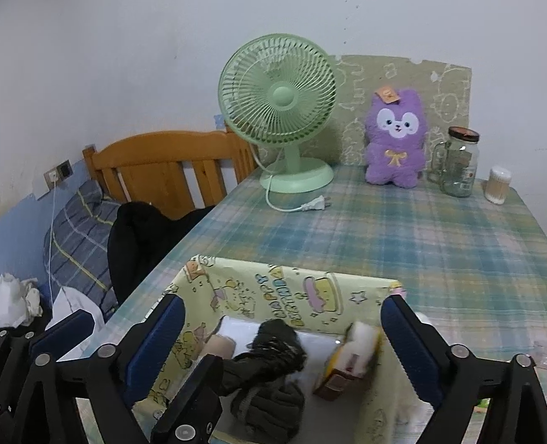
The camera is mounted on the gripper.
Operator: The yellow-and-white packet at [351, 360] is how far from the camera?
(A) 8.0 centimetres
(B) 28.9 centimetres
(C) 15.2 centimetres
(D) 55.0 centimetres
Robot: (C) 15.2 centimetres
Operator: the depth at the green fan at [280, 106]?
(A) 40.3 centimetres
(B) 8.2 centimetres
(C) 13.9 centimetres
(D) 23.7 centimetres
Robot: (A) 40.3 centimetres
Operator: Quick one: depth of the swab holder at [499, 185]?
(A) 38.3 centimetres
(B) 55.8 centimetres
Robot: (A) 38.3 centimetres
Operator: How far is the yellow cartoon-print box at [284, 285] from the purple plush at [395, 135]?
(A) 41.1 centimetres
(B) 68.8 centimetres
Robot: (A) 41.1 centimetres
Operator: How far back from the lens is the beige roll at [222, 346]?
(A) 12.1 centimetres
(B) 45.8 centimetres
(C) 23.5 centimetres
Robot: (C) 23.5 centimetres
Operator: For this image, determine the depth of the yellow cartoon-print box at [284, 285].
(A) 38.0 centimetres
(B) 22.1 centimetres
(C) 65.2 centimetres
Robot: (B) 22.1 centimetres
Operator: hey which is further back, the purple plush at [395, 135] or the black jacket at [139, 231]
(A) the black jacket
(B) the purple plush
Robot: (A) the black jacket
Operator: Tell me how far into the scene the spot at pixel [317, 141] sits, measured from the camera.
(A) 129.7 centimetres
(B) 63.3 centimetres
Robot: (B) 63.3 centimetres
